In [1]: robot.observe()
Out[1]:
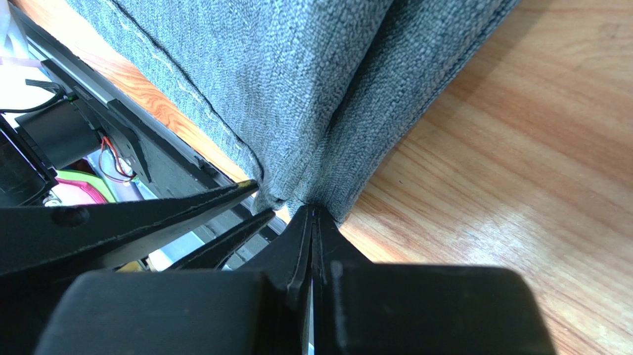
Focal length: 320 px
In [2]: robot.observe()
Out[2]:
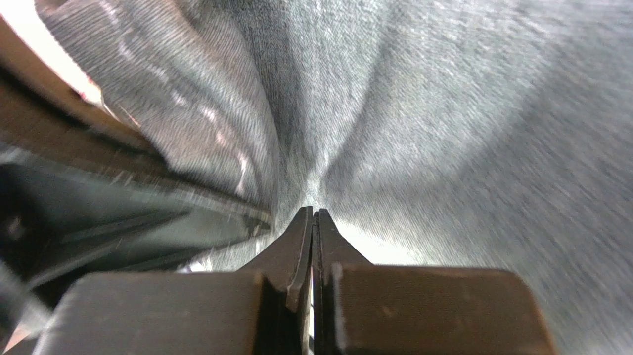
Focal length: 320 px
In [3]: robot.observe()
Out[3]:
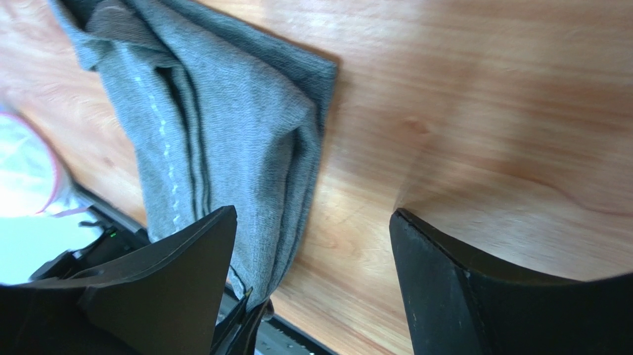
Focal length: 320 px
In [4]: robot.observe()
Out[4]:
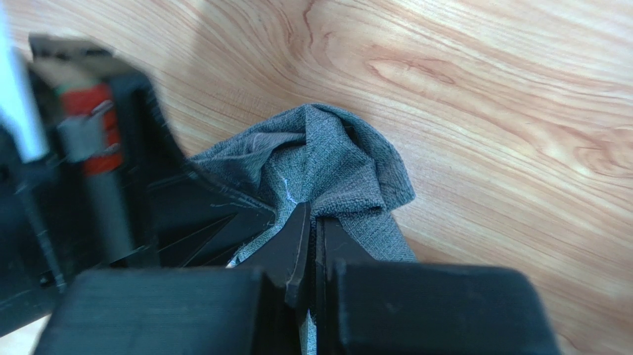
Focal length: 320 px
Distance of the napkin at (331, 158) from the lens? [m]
Its depth is about 0.151 m.
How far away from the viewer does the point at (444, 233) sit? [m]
That's 0.192 m.
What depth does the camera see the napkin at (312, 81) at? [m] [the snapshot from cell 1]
0.097 m, roughly.
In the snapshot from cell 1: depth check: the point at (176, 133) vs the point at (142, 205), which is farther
The point at (176, 133) is deeper.
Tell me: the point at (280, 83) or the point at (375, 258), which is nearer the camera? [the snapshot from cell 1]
The point at (280, 83), I think.
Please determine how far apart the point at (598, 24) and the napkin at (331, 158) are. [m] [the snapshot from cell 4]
Just about 0.156 m.
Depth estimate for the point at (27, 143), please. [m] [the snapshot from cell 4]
0.070 m, roughly.
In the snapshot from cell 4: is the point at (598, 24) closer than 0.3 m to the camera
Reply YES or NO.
YES
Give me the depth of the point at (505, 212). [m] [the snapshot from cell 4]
About 0.187 m from the camera.
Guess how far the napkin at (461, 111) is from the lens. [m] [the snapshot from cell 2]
Around 0.096 m.
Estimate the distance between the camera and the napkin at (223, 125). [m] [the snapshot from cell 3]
Estimated at 0.179 m.
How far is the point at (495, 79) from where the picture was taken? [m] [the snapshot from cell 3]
Around 0.096 m.
